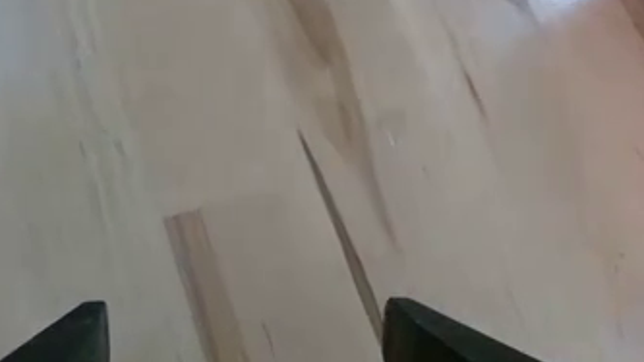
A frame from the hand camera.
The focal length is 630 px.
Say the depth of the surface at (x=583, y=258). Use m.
Roughly 0.188 meters.

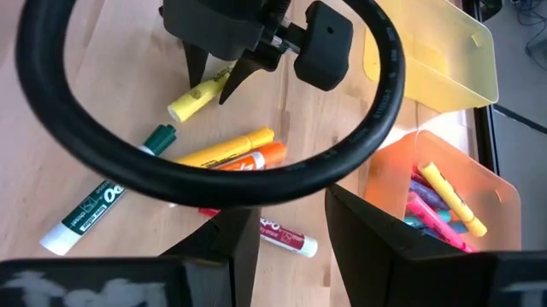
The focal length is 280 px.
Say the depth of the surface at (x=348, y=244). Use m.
Roughly 0.086 meters.

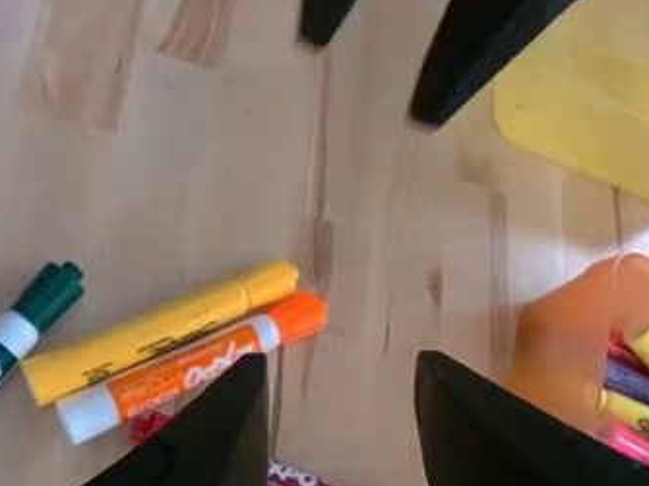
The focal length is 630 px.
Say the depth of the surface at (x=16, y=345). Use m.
Roughly 0.219 meters.

